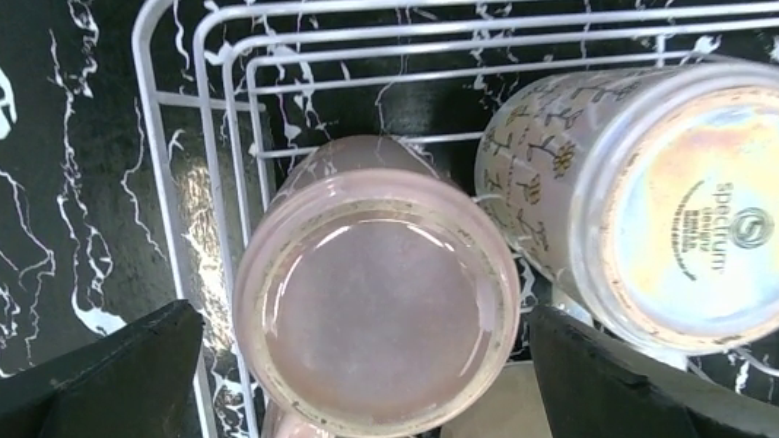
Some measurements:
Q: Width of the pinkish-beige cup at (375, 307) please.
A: 8.3 centimeters
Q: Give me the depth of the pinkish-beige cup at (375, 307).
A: 16.2 centimeters
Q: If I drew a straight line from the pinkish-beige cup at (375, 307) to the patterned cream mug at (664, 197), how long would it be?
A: 8.5 centimeters
